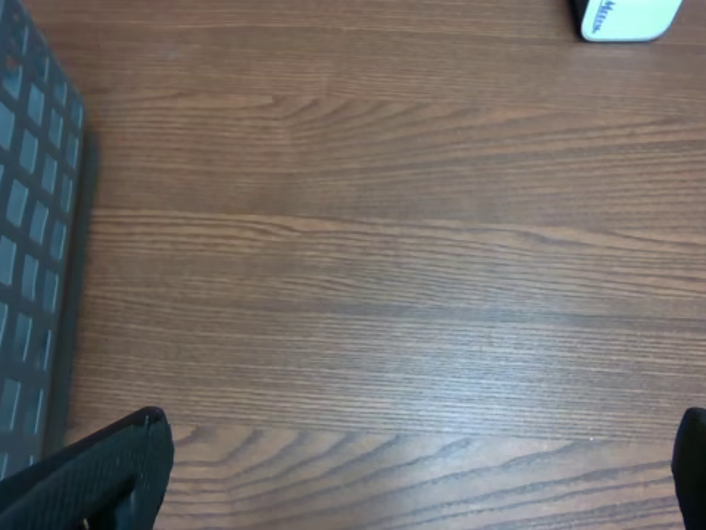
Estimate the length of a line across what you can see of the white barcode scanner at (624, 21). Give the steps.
Real size ≈ 9.0 cm
Edges: (580, 21), (672, 21)
Apparent size = 672 - 580 = 92 px
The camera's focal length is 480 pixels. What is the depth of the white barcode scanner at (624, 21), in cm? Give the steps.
Depth = focal length · real size / apparent size = 480 · 9.0 / 92 = 47.0 cm
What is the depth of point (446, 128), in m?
0.423
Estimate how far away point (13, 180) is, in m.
0.266
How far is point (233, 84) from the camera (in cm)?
43.5
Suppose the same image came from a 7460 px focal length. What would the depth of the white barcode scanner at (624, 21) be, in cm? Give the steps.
Depth = focal length · real size / apparent size = 7460 · 9.0 / 92 = 729.8 cm
